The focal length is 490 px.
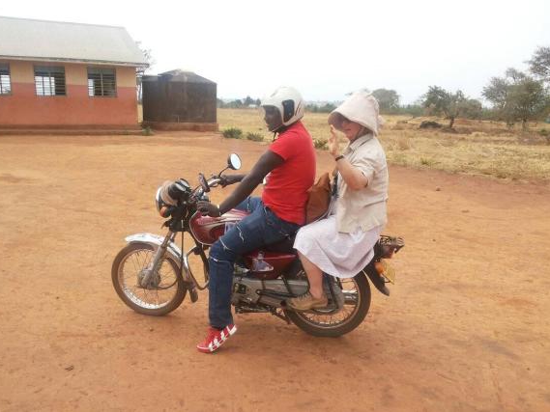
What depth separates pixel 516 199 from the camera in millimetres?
9199

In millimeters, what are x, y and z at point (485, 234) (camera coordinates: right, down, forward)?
(2953, 406, 6822)

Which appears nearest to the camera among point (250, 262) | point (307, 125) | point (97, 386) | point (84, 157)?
point (97, 386)

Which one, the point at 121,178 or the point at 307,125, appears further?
the point at 307,125

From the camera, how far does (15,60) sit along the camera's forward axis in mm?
18046

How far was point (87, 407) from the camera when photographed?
2770 millimetres

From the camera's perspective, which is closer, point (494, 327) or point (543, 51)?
point (494, 327)

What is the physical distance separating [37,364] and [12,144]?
572 inches

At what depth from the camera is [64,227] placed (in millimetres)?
6372

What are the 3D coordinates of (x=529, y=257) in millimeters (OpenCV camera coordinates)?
(3089, 622, 5910)

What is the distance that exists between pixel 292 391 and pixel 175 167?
9.02 meters

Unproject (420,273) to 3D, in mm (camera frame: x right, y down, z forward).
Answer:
(1548, 717, 5172)

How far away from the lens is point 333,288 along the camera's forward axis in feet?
11.2

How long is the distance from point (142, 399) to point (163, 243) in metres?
1.23

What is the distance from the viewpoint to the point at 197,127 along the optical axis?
22.0m

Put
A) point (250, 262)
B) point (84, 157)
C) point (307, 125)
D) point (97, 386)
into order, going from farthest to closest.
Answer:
point (307, 125) → point (84, 157) → point (250, 262) → point (97, 386)

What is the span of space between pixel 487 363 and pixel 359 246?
4.19ft

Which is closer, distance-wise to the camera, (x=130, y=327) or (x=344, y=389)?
(x=344, y=389)

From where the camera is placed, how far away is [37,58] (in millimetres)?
17926

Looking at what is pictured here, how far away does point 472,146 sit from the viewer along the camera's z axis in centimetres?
1903

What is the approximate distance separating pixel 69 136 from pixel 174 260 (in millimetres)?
16719

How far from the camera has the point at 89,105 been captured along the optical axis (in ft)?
63.6

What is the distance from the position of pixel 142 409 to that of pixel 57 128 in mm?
18464
